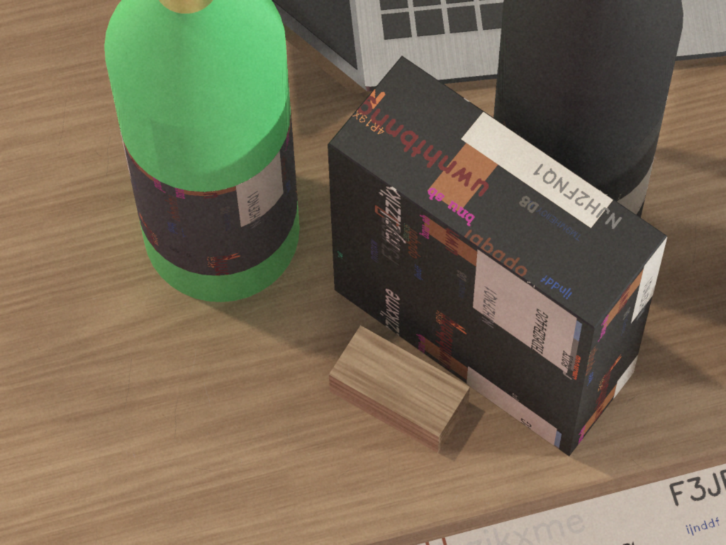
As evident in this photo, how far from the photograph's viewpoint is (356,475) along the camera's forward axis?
1508mm

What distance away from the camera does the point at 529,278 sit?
4.383 feet

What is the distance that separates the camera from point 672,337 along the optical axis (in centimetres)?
153.6

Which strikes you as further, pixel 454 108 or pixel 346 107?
pixel 346 107

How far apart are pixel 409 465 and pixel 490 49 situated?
0.822ft

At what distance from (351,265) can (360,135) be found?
14.3 centimetres

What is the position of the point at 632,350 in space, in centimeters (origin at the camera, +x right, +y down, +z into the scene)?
(14.3, 4.2, 147.5)

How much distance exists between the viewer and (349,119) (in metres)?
1.368

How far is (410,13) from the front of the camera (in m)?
1.597

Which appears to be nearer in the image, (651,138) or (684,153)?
(651,138)

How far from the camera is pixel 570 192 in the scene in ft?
4.437

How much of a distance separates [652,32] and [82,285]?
1.282ft

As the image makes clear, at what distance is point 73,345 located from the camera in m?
1.536

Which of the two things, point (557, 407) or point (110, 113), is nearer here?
point (557, 407)

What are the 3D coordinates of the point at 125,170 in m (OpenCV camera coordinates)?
(-0.135, -0.058, 1.575)

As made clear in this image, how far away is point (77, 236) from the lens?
5.120 ft

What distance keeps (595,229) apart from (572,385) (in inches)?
4.08
